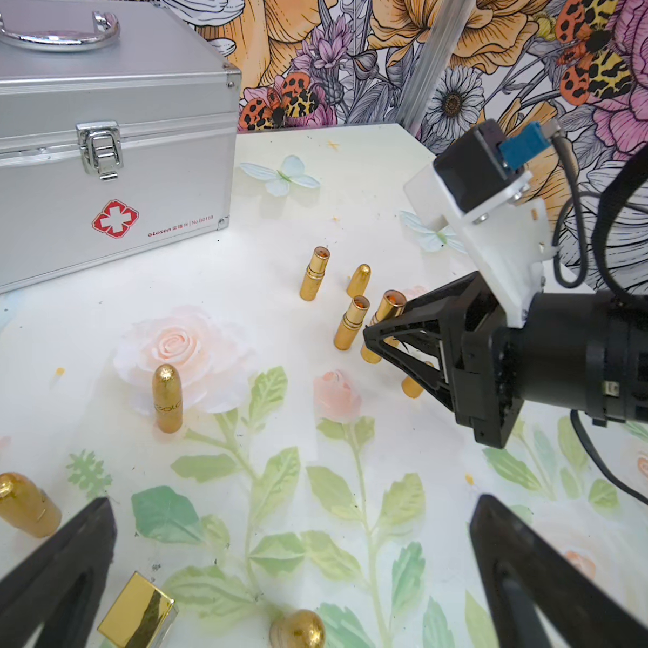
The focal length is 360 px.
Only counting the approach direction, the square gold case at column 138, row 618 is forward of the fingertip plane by 23 mm.
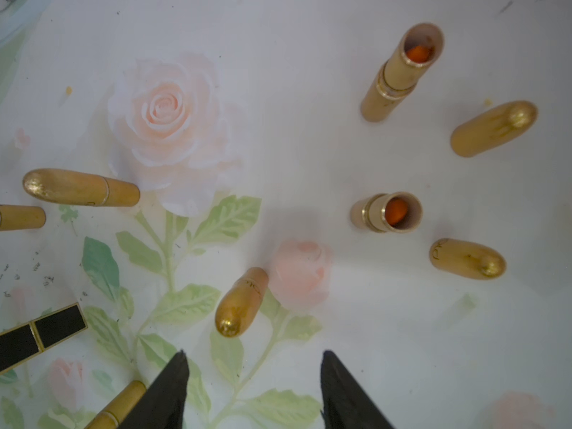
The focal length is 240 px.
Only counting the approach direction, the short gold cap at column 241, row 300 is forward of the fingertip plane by 25 mm.
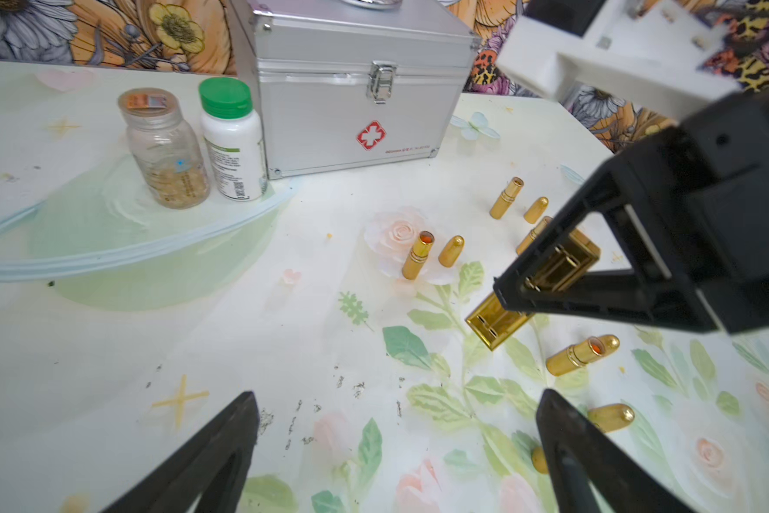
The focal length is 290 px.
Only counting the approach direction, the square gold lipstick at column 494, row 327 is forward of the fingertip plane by 68 mm.
